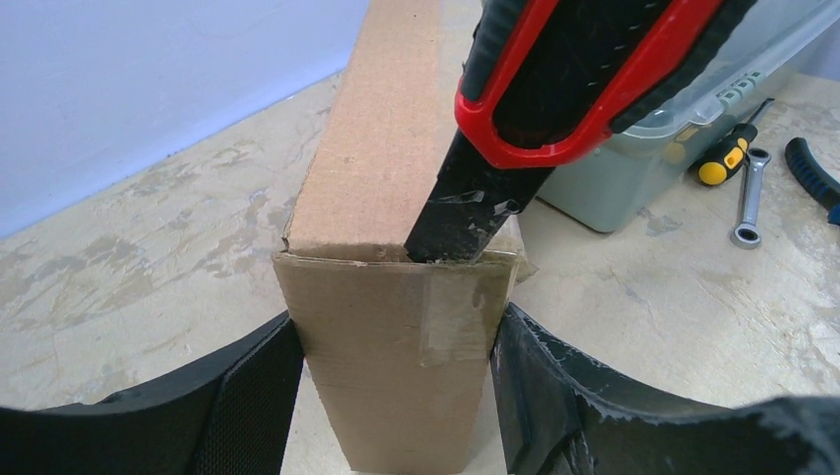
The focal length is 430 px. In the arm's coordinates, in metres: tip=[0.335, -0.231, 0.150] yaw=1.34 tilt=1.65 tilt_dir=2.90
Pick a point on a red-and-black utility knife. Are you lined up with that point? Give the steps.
Red-and-black utility knife: pixel (585, 69)
Where the gripper would land if lowered vertically: (403, 311)
Error right in the image ≈ 0.042 m
Error up in the image ≈ -0.024 m (measured in the arm's xy plane; from this camera angle, the point appears above the landing spot)
Image right, in the arm's axes = (cos(yaw), sin(yaw)) = (cos(1.34), sin(1.34)) = (0.229, 0.973)
Image up, in the arm's axes = (-sin(yaw), cos(yaw)) = (-0.973, 0.229)
Move = error right × image right + error up × image up = 0.042 × (0.229, 0.973) + (-0.024) × (-0.973, 0.229) = (0.033, 0.035) m
Goal = tip + move = (0.335, -0.231) + (0.033, 0.035) = (0.368, -0.196) m
Distance to move = √(0.033² + 0.035²) = 0.048 m
Lined up (within 0.02 m)? 0.048 ≥ 0.02, so no
